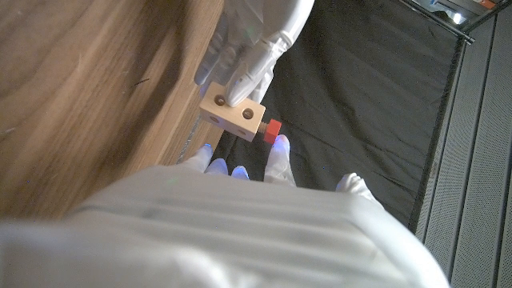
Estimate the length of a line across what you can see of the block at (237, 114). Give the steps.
Actual size ≈ 6.0 cm
Edge pixels: (203, 98), (259, 125)
Size in the image = √((259 − 203)² + (125 − 98)²) = 62 px
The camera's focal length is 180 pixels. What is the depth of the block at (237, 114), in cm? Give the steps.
Distance from the camera = focal length × actual size / size in the image = 180 × 6.0 / 62 = 17.4 cm
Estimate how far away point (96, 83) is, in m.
0.16
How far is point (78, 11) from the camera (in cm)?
12.5
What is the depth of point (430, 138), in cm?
73.5
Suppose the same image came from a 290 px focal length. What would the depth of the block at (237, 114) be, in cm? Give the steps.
Distance from the camera = focal length × actual size / size in the image = 290 × 6.0 / 62 = 28.1 cm
